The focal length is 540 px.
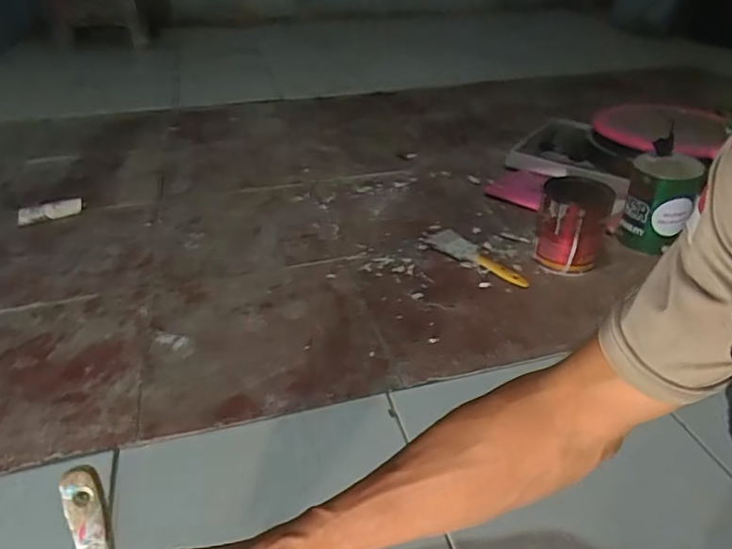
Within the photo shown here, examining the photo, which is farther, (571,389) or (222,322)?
(222,322)

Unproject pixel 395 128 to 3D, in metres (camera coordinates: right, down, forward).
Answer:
(0.078, -0.388, 1.435)

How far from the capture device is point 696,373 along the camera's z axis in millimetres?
300

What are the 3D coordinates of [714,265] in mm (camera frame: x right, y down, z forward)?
(182, -5, 281)

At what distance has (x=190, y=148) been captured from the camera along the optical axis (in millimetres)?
1280

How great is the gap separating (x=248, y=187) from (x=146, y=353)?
49.3 centimetres

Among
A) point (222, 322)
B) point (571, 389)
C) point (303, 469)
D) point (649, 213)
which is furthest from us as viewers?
point (649, 213)

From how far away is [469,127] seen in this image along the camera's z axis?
1386mm

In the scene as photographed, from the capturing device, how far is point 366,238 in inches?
37.09

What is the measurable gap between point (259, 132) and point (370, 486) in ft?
3.465

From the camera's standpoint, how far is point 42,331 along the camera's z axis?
73.7 centimetres

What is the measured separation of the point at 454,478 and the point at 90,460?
39.4cm

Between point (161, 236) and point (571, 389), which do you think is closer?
point (571, 389)

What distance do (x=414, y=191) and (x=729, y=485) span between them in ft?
2.384

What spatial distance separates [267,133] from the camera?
128.8 centimetres

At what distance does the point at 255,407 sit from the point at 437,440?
0.931 feet

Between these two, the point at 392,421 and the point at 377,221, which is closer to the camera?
the point at 392,421

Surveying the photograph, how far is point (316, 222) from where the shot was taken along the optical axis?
3.246 ft

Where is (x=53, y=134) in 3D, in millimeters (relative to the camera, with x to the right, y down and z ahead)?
(-851, -380, 1477)

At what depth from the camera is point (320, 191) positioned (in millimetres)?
1090

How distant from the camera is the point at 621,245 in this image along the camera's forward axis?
0.915 m

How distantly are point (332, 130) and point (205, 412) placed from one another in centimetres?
87.7

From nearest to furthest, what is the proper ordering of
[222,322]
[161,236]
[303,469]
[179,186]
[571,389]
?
1. [571,389]
2. [303,469]
3. [222,322]
4. [161,236]
5. [179,186]
